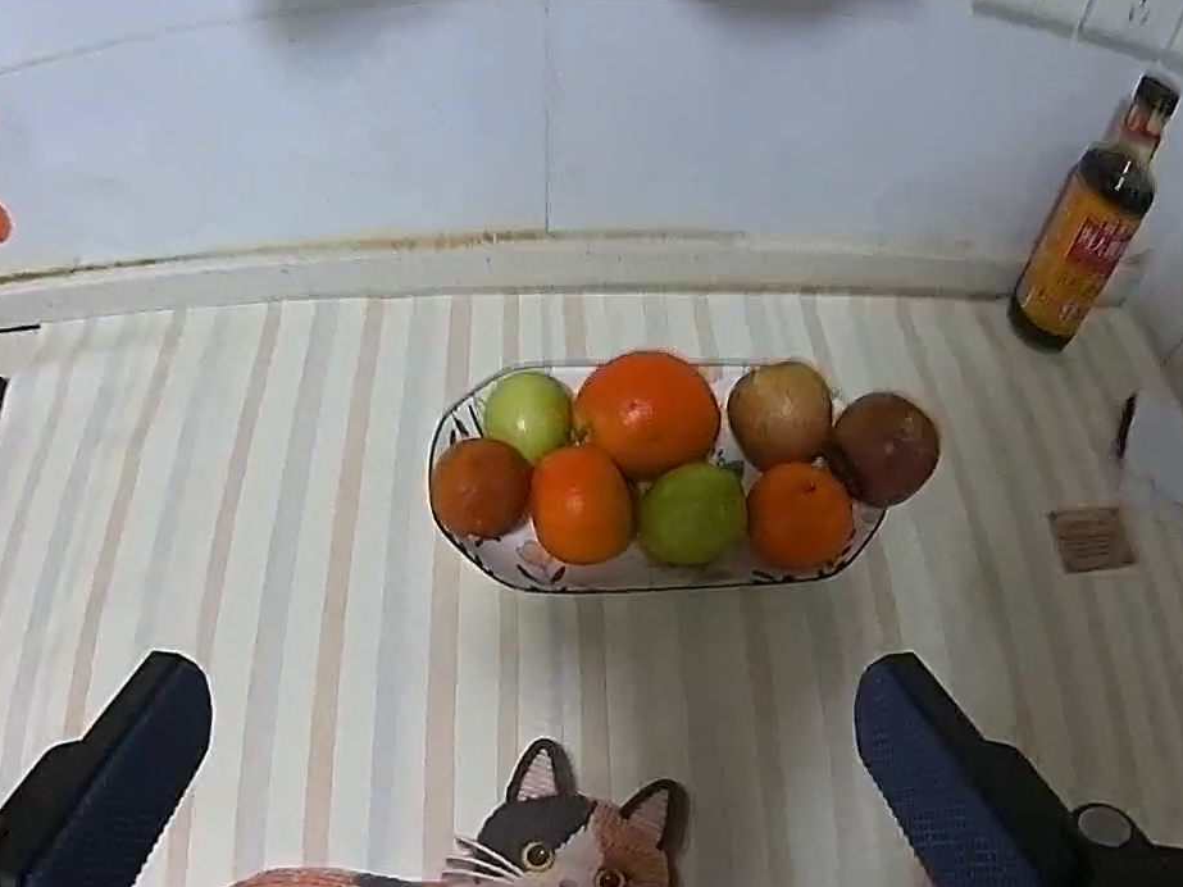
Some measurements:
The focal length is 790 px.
Question: Does the green apple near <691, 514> measure narrower than 10 cm? Write 1 for yes and 0 for no.
Answer: 1

Question: To move the striped cloth near <206, 485> onto the spot where the plate near <513, 560> is, which way and how far in camera left/right, up/down and forward/back?
Answer: Right 19.6 cm / down 3.6 cm / back 4.5 cm

Question: To bring the plate near <513, 560> to the green apple, is the motion to the right or to the left in the image?
Answer: Right

